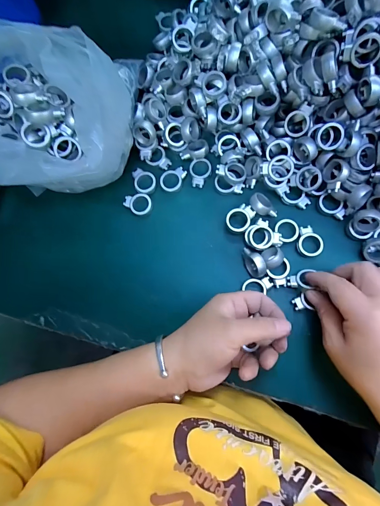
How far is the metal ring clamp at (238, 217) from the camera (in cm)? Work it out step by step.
Edges: (226, 216), (254, 216)
Real size ≈ 3.2 cm
Apparent size = 254 − 226 = 28 px
Focal length ≈ 290 px
Depth = focal length × real size ÷ apparent size = 290 × 3.2 ÷ 28 = 33.1 cm
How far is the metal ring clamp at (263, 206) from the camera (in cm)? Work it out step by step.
Edges: (253, 194), (276, 216)
Real size ≈ 3.5 cm
Apparent size = √((276 − 253)² + (216 − 194)²) = 32 px
Depth = focal length × real size ÷ apparent size = 290 × 3.5 ÷ 32 = 31.7 cm
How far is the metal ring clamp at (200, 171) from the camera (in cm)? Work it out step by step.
Edges: (200, 158), (200, 188)
Real size ≈ 3.5 cm
Apparent size = 188 − 158 = 30 px
Depth = focal length × real size ÷ apparent size = 290 × 3.5 ÷ 30 = 33.8 cm
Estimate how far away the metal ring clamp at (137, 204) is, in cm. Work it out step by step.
Edges: (122, 204), (152, 204)
Real size ≈ 3.4 cm
Apparent size = 152 − 122 = 30 px
Depth = focal length × real size ÷ apparent size = 290 × 3.4 ÷ 30 = 32.9 cm
